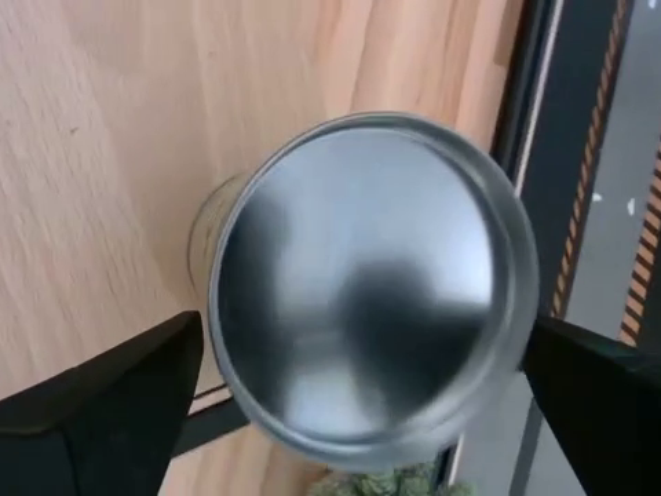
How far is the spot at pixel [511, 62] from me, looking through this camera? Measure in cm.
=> 39.0 centimetres
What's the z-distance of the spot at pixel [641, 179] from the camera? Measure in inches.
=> 67.0 inches
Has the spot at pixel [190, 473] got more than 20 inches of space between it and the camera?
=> no
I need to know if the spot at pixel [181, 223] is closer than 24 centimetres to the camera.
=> yes
